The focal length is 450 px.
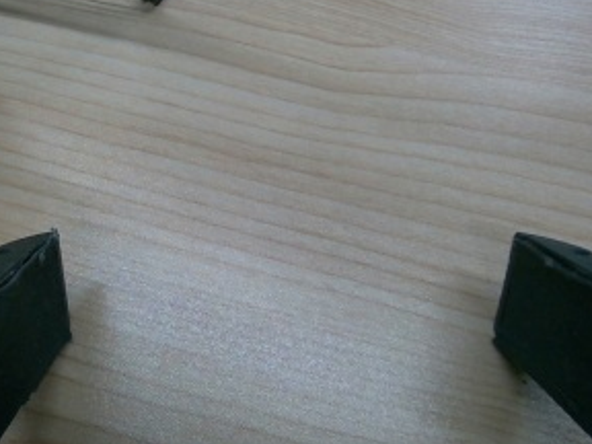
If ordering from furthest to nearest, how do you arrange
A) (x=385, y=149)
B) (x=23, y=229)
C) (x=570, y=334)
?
(x=385, y=149) > (x=23, y=229) > (x=570, y=334)

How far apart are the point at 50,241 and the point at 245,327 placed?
0.145ft

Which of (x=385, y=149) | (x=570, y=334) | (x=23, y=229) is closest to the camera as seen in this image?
(x=570, y=334)

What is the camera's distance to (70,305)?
9.4cm

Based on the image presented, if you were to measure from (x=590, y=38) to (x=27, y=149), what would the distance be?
0.168 m

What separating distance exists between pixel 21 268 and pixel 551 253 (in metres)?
0.085

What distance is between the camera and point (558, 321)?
77 millimetres

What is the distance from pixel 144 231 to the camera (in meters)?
0.104

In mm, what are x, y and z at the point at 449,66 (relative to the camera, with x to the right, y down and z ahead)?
(44, -46, 137)

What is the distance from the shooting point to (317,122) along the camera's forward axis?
0.123 m

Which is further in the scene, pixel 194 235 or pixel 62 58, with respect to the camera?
pixel 62 58

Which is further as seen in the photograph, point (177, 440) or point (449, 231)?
point (449, 231)

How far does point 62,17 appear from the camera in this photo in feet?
0.435

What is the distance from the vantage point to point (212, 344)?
0.095 m

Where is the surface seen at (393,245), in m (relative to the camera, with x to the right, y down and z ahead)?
(0.023, 0.006, 0.109)

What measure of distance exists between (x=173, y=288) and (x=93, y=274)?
0.063 ft

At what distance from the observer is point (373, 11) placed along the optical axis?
14.4 centimetres

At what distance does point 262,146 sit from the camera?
118mm

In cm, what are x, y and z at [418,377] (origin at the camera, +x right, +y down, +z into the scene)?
(2.5, 3.2, 9.7)

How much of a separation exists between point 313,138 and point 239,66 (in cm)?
3.3

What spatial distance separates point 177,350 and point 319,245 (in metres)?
0.040

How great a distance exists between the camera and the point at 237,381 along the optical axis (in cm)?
9.2

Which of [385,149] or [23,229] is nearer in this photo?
[23,229]
